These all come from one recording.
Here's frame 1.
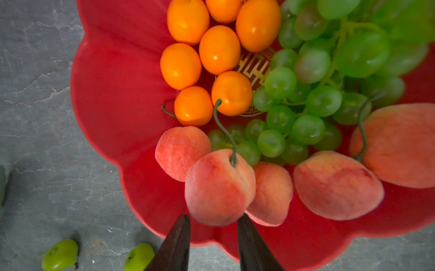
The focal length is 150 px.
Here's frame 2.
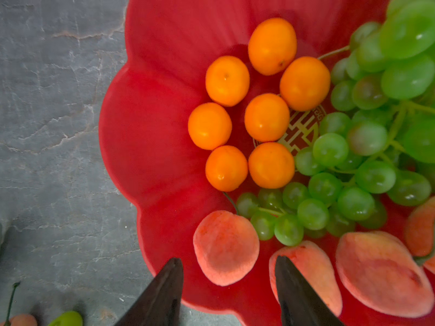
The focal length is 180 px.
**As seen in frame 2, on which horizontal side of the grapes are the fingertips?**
left

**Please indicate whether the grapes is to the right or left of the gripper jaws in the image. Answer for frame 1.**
right

